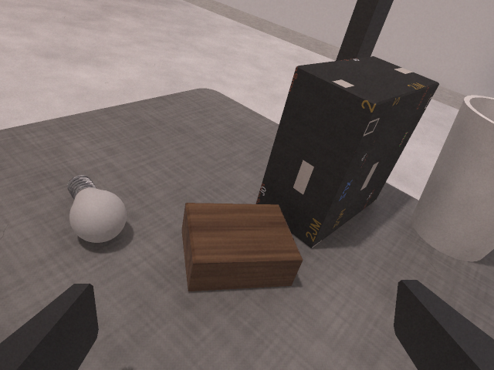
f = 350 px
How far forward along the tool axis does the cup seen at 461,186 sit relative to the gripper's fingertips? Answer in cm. 9.8 cm
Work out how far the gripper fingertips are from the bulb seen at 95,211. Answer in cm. 8.8 cm
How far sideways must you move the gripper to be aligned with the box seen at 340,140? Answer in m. right 0.044 m
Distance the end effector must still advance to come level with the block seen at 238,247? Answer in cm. 5.6 cm
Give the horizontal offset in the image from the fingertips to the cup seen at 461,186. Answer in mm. right 119 mm
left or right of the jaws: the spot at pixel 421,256 right
